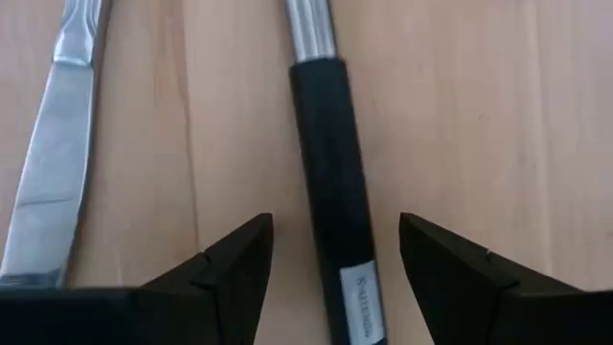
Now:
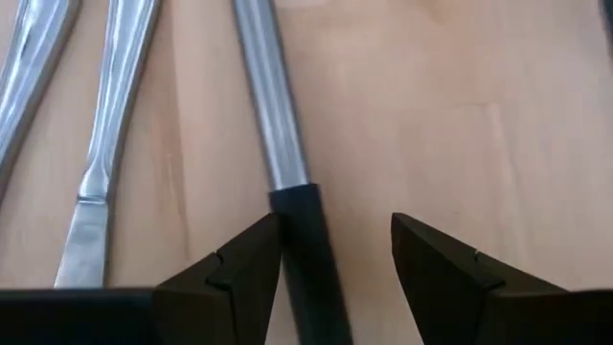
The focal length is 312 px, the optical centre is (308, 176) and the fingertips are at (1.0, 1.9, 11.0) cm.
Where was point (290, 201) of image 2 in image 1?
[316, 80]
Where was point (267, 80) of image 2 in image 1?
out of view
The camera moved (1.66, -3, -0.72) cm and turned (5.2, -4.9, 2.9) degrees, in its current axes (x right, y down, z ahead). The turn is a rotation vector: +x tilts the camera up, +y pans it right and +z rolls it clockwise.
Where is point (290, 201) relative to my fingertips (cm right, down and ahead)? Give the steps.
In image 1: (316, 80)
Lens distortion: small
With the camera's turn undone = (316, 80) rotated by (-5.2, 4.9, -2.9) degrees = (338, 109)
Disparity in y = 109 − 201 = -92 px
Pixels from centre = 109 − 176 = -67 px
Depth = (focal length × move down − pixels from centre × move ahead) / disparity = (312 × (-3) − (-67) × (-0.72)) / (-92) = (-936 − 48.24) / (-92) = -984.24 / (-92) = 10.7 cm
Right of the camera = (x − centre x) × depth / focal length = (290 − 308) × 10.7 / 312 = -0.6 cm
Down from the camera = (y − centre y) × depth / focal length = (201 − 176) × 10.7 / 312 = 0.9 cm
Offset = (right, down, depth) − fingertips = (-0.6, 0.9, 10.7) − (1.0, 1.9, 11.0) = (-1.6, -1.0, -0.3) cm
Between the fingers? maybe
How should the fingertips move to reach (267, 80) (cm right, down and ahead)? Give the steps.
In image 1: out of view, so can't triangulate
Estimated depth ≈ 11.7 cm
Right of the camera = (x − centre x) × depth / focal length = (267 − 308) × 11.7 / 312 = -1.5 cm
Down from the camera = (y − centre y) × depth / focal length = (80 − 176) × 11.7 / 312 = -3.6 cm
Offset = (right, down, depth) − fingertips = (-1.5, -3.6, 11.7) − (1.0, 1.9, 11.0) = (-2.5, -5.5, 0.7) cm
Between the fingers? no
